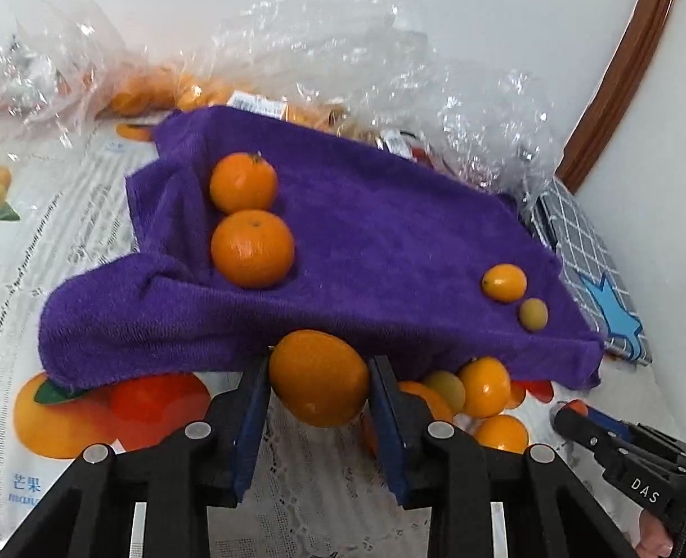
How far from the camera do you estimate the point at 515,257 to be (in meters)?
0.325

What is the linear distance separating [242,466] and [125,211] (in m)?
0.172

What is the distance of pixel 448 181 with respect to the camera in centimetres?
34.1

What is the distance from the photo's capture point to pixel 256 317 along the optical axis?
0.411ft

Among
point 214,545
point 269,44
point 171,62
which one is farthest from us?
point 269,44

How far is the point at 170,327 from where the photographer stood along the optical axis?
0.110 metres

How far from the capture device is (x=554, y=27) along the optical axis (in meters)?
0.395

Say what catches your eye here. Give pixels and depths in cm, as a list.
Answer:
- smooth orange [318, 377]: 10.2 cm

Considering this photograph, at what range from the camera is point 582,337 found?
242mm

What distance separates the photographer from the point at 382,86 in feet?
1.191

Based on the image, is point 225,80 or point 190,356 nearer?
point 190,356

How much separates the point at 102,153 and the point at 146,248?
0.151 meters

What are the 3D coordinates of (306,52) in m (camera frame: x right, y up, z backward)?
(-0.037, 0.254, -0.327)

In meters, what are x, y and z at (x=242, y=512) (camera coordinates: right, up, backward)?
(-0.034, -0.084, -0.100)

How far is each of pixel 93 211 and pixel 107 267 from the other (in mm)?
90

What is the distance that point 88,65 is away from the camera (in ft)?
0.589

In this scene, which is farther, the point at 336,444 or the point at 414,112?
the point at 414,112

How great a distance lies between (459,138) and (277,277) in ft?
1.117
